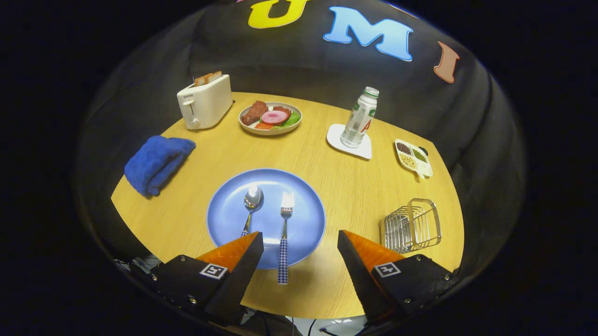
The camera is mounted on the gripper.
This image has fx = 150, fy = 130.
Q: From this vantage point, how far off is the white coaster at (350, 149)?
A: 16.1 in
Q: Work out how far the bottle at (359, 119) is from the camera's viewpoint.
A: 13.5 in
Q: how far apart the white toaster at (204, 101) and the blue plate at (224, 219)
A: 14.6 in
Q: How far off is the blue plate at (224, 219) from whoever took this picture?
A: 8.9 in
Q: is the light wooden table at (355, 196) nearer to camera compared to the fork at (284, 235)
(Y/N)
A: N
